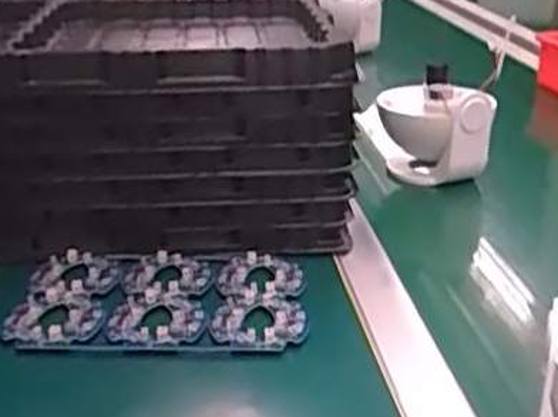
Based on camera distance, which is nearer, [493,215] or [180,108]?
[180,108]

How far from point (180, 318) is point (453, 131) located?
38.0cm

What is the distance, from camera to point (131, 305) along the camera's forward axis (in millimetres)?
589

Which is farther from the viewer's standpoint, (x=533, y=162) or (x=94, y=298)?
(x=533, y=162)

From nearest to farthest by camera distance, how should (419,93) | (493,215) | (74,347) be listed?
1. (74,347)
2. (419,93)
3. (493,215)

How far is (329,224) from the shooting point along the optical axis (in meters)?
0.69

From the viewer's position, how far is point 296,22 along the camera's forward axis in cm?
91.5

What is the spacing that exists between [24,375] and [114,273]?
12.9cm

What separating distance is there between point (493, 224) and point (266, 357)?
0.97 meters

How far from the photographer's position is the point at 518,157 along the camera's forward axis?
144.9 centimetres

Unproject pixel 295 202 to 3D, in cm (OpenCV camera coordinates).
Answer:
(1.3, -0.5, 67.9)

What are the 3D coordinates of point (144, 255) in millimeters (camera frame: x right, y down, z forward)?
(-107, 37, 668)

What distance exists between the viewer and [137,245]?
0.67 meters

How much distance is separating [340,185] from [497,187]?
84.5 centimetres

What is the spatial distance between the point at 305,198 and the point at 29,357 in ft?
0.82

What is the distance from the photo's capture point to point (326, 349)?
0.55 metres

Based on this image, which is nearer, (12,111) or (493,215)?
(12,111)

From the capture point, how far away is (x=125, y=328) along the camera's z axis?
0.57 m

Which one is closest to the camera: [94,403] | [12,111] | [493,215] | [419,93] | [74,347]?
[94,403]

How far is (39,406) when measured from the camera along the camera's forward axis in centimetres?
49.4

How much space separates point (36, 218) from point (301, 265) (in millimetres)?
213

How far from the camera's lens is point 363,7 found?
149.9 cm

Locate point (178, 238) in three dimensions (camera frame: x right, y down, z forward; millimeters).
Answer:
(-81, 24, 676)
